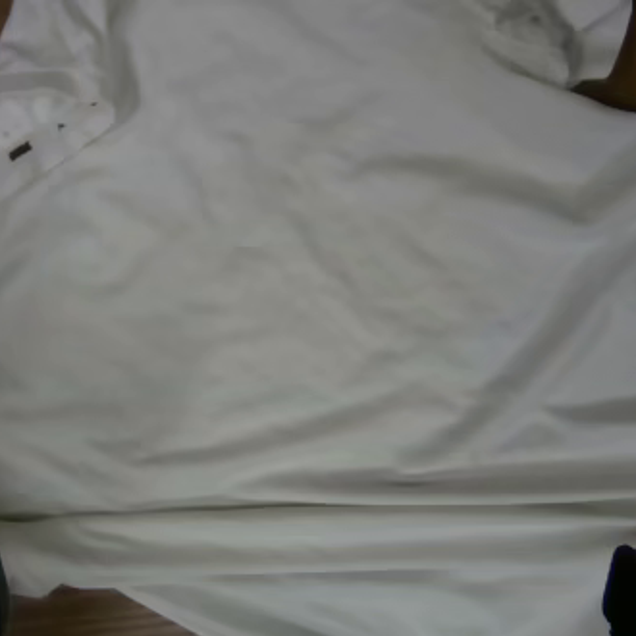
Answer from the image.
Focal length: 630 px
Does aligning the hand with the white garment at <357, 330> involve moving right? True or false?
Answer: True
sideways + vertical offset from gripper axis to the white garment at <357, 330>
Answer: Move the gripper 0.7 inches to the right and 2.4 inches down.
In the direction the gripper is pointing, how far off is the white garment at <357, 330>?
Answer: The white garment at <357, 330> is 9.2 inches ahead.
